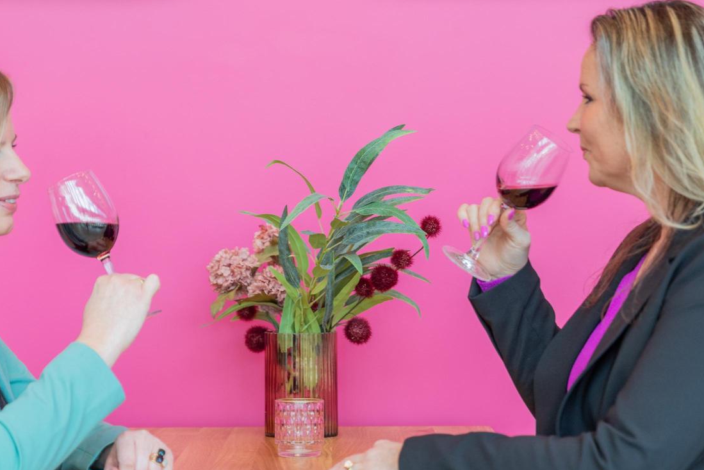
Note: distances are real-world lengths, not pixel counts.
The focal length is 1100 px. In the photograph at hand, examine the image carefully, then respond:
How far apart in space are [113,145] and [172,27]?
0.25 m

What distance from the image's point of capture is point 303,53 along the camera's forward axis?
2112mm

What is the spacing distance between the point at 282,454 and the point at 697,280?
0.65 metres

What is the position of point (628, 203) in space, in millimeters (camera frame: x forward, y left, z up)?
(2126, -526, 59)

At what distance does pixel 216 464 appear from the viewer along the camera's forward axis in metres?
1.53

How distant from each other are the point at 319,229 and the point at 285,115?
0.76 feet

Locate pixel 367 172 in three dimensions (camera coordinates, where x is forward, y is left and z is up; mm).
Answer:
(2085, -29, 118)

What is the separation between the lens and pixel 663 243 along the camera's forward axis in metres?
1.43

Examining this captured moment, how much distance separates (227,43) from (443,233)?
550mm

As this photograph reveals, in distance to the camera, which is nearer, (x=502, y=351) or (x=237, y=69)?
(x=502, y=351)

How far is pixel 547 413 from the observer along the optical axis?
60.6 inches

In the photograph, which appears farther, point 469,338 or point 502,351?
point 469,338

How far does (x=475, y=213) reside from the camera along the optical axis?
1783 mm

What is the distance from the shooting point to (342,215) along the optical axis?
80.2 inches

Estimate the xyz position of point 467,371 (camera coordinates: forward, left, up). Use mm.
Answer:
(2126, -224, -264)

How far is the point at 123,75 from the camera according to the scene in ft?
6.90

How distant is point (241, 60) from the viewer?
6.92 ft

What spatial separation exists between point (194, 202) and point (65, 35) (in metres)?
0.41

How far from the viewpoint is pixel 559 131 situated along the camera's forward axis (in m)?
2.12

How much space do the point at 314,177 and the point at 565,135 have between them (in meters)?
0.48
